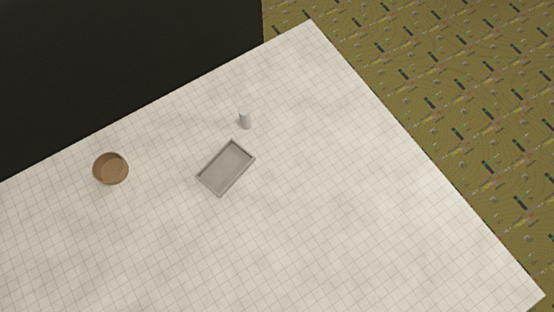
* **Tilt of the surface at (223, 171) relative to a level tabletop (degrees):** 0
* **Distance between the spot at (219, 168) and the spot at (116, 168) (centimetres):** 23
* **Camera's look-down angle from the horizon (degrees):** 70
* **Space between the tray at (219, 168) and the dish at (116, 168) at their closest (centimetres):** 15
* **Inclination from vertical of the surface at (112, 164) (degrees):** 89
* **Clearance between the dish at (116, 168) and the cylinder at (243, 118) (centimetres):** 26
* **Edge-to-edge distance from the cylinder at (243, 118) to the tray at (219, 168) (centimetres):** 4
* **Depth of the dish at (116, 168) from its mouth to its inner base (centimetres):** 3
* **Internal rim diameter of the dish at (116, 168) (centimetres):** 6
